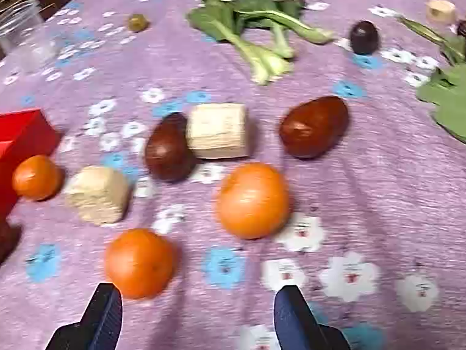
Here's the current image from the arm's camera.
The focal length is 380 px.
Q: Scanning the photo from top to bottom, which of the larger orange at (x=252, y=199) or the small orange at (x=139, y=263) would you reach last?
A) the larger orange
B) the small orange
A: B) the small orange
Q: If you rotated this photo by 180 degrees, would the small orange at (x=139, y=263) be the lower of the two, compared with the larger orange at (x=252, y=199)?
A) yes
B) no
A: B) no
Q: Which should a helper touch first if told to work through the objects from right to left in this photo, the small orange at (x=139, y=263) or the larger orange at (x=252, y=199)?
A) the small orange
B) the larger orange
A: B) the larger orange
